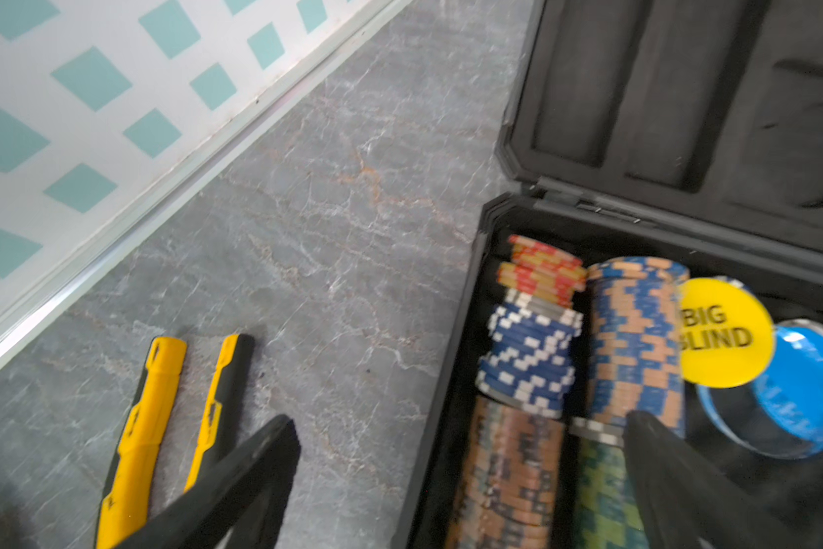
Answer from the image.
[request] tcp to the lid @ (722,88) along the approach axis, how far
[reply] 12.7 cm.
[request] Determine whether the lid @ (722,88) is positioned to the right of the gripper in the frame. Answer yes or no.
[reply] Yes.
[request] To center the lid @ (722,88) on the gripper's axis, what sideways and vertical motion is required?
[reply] Right 13.8 cm and up 7.8 cm.
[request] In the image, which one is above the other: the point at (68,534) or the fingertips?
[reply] The fingertips.
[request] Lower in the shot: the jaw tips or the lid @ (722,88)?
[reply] The jaw tips.
